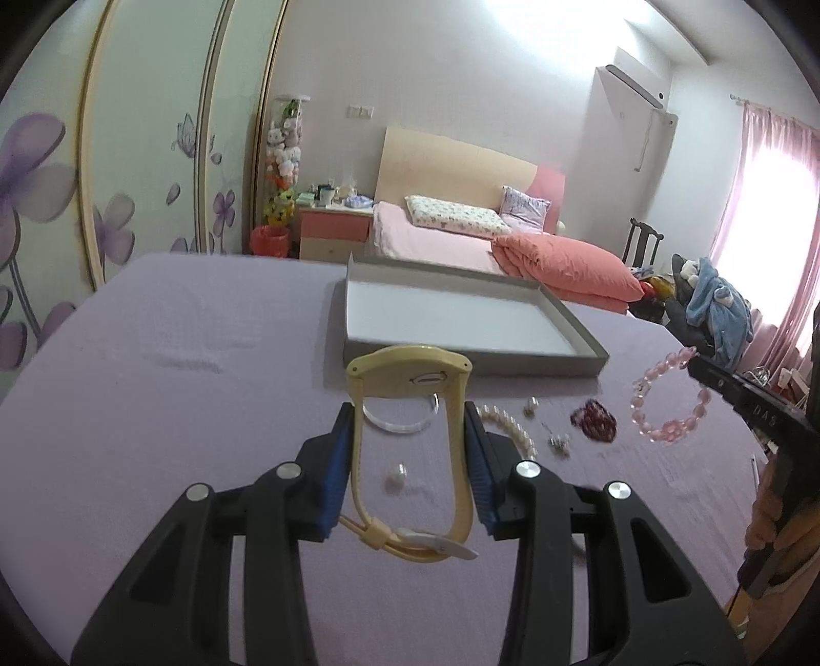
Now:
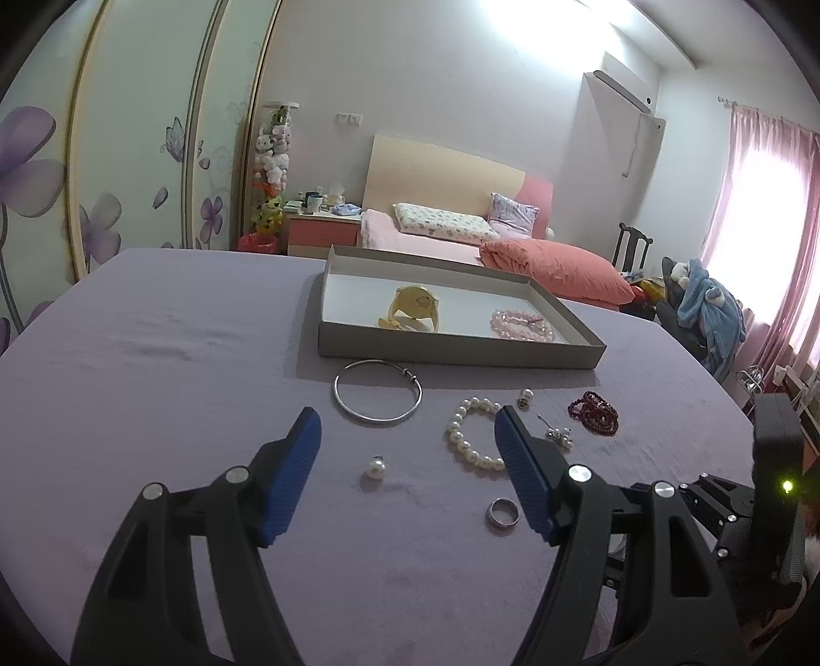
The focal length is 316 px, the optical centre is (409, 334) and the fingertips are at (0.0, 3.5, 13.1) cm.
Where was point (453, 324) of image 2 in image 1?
[466, 333]
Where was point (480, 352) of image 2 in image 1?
[491, 362]
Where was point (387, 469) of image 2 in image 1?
[408, 473]
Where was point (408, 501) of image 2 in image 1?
[426, 503]
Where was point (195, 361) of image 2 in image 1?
[223, 372]
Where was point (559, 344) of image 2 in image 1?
[565, 355]
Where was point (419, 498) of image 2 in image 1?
[437, 501]
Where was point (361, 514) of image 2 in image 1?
[385, 514]
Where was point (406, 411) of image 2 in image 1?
[424, 420]
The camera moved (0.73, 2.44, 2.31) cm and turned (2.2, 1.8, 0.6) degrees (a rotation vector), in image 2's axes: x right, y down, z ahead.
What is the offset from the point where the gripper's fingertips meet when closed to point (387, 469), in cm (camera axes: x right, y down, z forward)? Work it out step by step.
Match in image 1: (408, 473)
Lens distortion: too large to triangulate
Estimated depth ≈ 18.6 cm
Right of the camera ≈ -1.4 cm
Down from the camera ≈ 8.5 cm
Offset = (right, down, depth) − fingertips = (-1.4, 8.5, 18.6) − (0.0, 3.5, 13.1) = (-1.4, 5.0, 5.5) cm
Between the fingers? no
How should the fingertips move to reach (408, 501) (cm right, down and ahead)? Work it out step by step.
Match in image 1: (426, 503)
Lens distortion: too large to triangulate
Estimated depth ≈ 16.9 cm
Right of the camera ≈ -0.1 cm
Down from the camera ≈ 9.9 cm
Offset = (right, down, depth) − fingertips = (-0.1, 9.9, 16.9) − (0.0, 3.5, 13.1) = (-0.1, 6.4, 3.8) cm
Between the fingers? no
